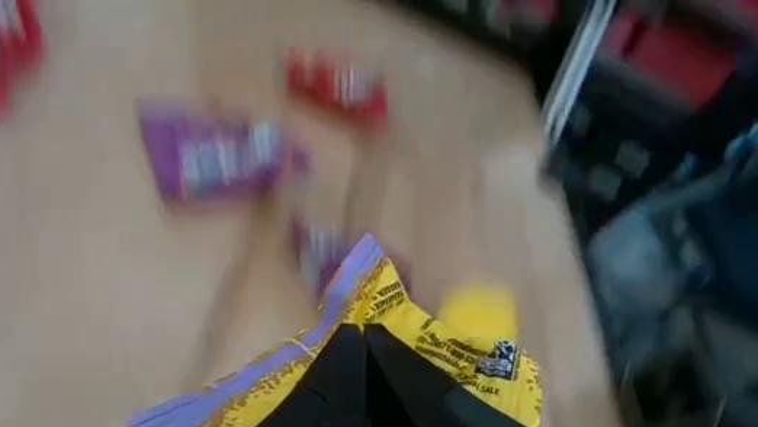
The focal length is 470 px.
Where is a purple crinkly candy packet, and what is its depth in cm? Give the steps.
Position in the image: (219, 154)
Endpoints: (147, 148), (308, 167)
Size in the image = √((308 - 147)² + (167 - 148)²) = 162 px
Real size ≈ 8.4 cm
Depth = focal length × real size / size in the image = 470 × 8.4 / 162 = 24.4 cm
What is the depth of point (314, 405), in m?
0.07
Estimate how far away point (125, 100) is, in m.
0.26
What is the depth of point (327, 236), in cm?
23.9
